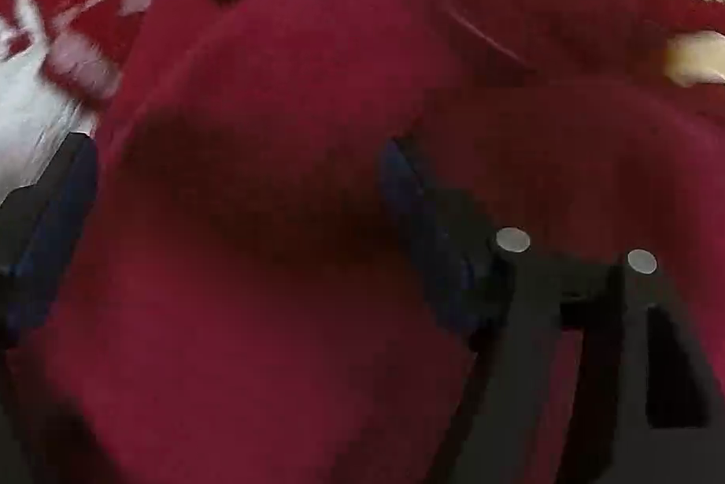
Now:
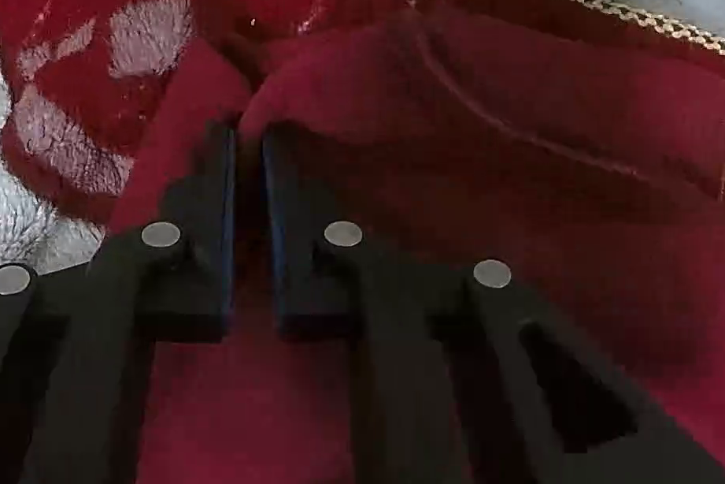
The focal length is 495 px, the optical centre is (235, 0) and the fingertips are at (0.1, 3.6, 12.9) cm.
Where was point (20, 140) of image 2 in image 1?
[52, 66]
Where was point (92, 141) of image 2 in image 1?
[105, 60]
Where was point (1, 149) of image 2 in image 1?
[37, 80]
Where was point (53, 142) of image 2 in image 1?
[76, 64]
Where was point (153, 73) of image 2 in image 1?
[148, 7]
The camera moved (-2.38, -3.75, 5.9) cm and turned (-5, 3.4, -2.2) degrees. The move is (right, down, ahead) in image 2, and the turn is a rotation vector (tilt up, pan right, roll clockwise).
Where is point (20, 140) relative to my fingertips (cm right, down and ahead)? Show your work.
Same point in image 1: (52, 66)
Lens distortion: too large to triangulate
Depth by eye ≈ 14.3 cm
Right of the camera ≈ -6.9 cm
Down from the camera ≈ 4.5 cm
Offset = (right, down, depth) − fingertips = (-6.9, 4.5, 14.3) − (0.1, 3.6, 12.9) = (-7.0, 0.9, 1.4) cm
If I closed now, would that point be between the fingertips? no
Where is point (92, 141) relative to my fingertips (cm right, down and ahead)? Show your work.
Same point in image 1: (105, 60)
Lens distortion: small
Without the rotation = (105, 60) rotated by (5, -3.4, 2.2) degrees = (73, 12)
Disparity in y = 12 − 141 = -129 px
Pixels from centre = 12 − 0 = 12 px
Depth = (focal length × move down − pixels from centre × move ahead) ÷ disparity = (495 × (-3.75) − 12 × 5.9) ÷ (-129) = (-1856.25 − 70.8) ÷ (-129) = -1927.05 ÷ (-129) = 14.9 cm
Right of the camera ≈ -4.6 cm
Down from the camera ≈ 4.5 cm
Offset = (right, down, depth) − fingertips = (-4.6, 4.5, 14.9) − (0.1, 3.6, 12.9) = (-4.7, 0.9, 2.0) cm
If I closed now, would that point be between the fingertips? no
